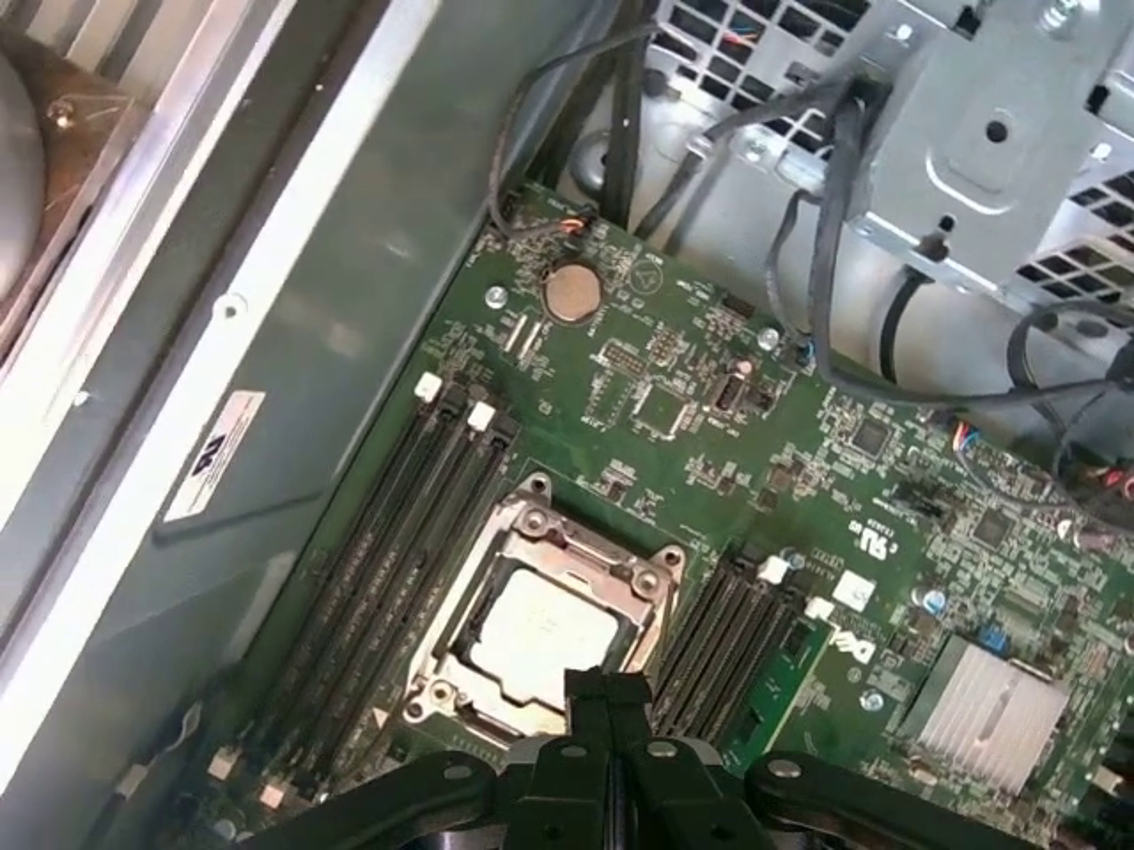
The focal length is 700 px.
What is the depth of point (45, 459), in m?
0.11
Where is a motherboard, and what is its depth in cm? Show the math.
Position in the image: (608, 473)
Edge pixels: (328, 511), (1079, 519)
Span in pixels = sqrt((1079 - 328)^2 + (519 - 511)^2) = 751 px
True span: about 28.8 cm
Depth = focal length * true span / span in pixels = 700 * 28.8 / 751 = 26.8 cm
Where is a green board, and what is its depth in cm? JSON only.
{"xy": [608, 394], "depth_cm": 26.2}
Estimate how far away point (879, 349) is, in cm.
27.3
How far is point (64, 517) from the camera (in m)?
0.11
